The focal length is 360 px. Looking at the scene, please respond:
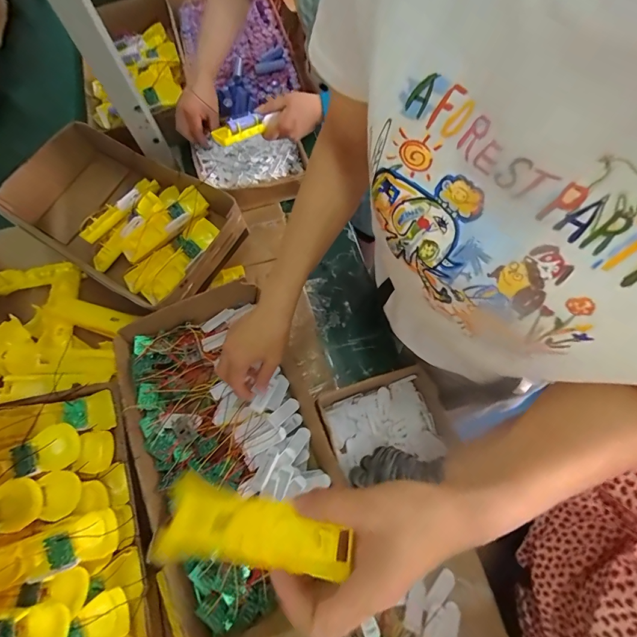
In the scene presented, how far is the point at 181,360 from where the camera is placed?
1.763ft

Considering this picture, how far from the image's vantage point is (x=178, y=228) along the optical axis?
598 mm

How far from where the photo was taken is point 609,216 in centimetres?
17.0

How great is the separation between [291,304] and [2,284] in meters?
0.539

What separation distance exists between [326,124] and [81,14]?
35.2 centimetres

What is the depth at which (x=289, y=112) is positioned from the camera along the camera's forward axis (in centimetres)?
56.0

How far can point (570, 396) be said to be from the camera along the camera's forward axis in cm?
29.5

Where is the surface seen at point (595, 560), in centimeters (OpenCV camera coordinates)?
(33.6, 29.4, 43.9)

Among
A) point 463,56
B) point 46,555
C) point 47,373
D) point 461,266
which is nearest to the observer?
point 463,56

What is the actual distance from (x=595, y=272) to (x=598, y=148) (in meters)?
0.058

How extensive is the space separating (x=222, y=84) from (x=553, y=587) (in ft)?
3.247

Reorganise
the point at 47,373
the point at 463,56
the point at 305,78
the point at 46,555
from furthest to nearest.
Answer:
the point at 305,78, the point at 47,373, the point at 46,555, the point at 463,56

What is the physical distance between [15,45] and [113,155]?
0.432 metres

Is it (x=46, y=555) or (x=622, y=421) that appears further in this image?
(x=46, y=555)

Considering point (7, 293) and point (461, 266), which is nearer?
point (461, 266)

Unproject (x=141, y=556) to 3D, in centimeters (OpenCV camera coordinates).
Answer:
(-20.7, 27.7, 41.5)

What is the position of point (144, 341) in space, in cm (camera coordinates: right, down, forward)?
(-26.4, 3.5, 53.5)

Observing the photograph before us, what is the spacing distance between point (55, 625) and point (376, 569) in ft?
1.179

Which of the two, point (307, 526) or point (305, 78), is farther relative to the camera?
point (305, 78)

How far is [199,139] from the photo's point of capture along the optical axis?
2.092 ft

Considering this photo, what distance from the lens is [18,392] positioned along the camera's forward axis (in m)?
0.521

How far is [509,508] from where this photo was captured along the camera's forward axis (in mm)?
238

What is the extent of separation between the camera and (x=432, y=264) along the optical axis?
0.271m
